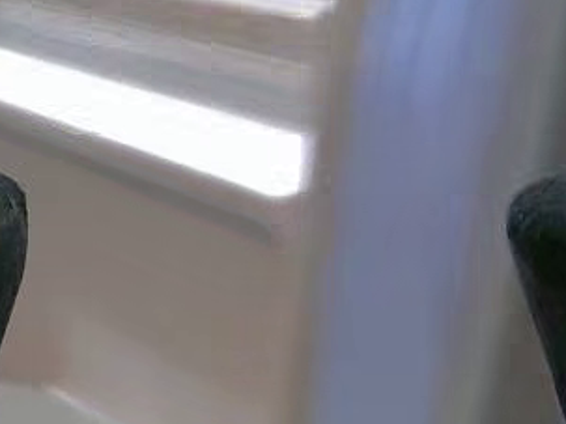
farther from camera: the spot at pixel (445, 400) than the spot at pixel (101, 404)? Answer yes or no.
No

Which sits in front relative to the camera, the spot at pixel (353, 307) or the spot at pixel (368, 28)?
spot at pixel (368, 28)

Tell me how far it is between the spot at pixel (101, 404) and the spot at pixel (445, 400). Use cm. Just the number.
21.9

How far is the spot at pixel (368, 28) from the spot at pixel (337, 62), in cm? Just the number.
1.1

